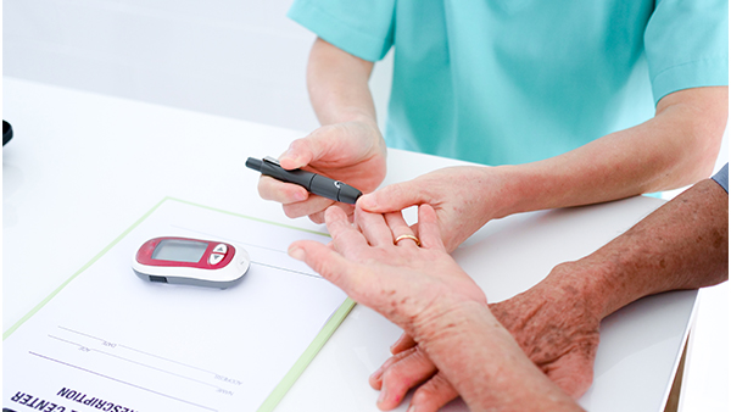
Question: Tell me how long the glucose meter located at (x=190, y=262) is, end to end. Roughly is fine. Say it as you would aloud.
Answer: Nine centimetres

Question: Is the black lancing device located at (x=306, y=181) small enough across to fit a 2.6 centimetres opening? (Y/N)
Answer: Y

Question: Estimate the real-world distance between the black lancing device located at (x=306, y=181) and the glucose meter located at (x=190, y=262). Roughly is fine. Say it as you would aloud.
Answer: Twelve centimetres

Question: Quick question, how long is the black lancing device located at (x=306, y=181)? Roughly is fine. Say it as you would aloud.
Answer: Ten centimetres

